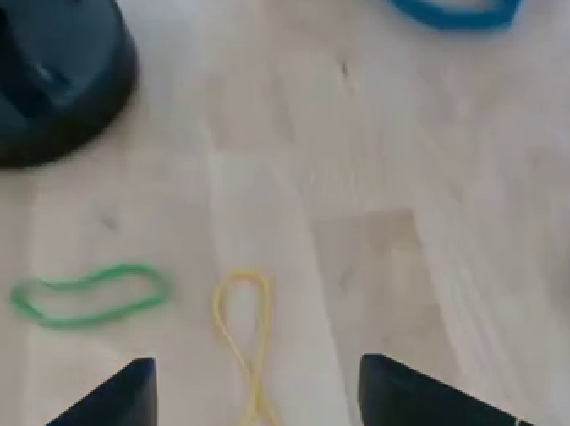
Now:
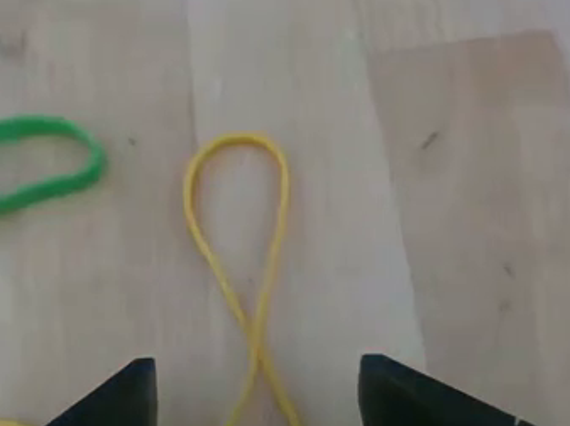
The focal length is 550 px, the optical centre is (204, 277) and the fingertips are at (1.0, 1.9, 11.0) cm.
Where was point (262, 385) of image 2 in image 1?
[261, 411]
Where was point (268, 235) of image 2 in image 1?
[260, 329]
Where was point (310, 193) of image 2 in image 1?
[281, 305]
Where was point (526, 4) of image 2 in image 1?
[398, 190]
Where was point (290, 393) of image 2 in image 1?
[277, 417]
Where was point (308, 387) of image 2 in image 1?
[285, 412]
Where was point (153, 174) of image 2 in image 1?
[195, 296]
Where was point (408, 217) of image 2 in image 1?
[334, 320]
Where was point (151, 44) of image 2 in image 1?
[190, 220]
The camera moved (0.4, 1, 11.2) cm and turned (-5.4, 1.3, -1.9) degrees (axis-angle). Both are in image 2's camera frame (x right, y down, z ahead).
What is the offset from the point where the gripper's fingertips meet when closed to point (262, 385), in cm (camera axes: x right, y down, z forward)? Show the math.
In image 1: (261, 411)
Lens distortion: small, but there's too little parallax to triangulate reliably
Depth ≈ 11.9 cm
Right of the camera = (x - centre x) * depth / focal length = (262 - 204) * 11.9 / 550 = 1.3 cm
Down from the camera = (y - centre y) * depth / focal length = (385 - 277) * 11.9 / 550 = 2.3 cm
Offset = (right, down, depth) - fingertips = (1.3, 2.3, 11.9) - (1.0, 1.9, 11.0) = (0.3, 0.4, 0.9) cm
Between the fingers? maybe
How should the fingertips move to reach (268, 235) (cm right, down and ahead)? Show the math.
In image 1: (260, 329)
Lens distortion: small
Without the rotation = (260, 329) rotated by (5.4, -1.3, 1.9) degrees = (246, 279)
Shift in y = 279 - 235 = 44 px
Pixels from centre = 279 - 277 = 2 px
Depth = (focal length * move down - pixels from centre * move ahead) / shift = (550 * 1 - 2 * 11.2) / 44 = (550 - 22.4) / 44 = 527.6 / 44 = 12.0 cm
Right of the camera = (x - centre x) * depth / focal length = (268 - 204) * 12.0 / 550 = 1.4 cm
Down from the camera = (y - centre y) * depth / focal length = (235 - 277) * 12.0 / 550 = -0.9 cm
Offset = (right, down, depth) - fingertips = (1.4, -0.9, 12.0) - (1.0, 1.9, 11.0) = (0.4, -2.8, 1.0) cm
Between the fingers? no
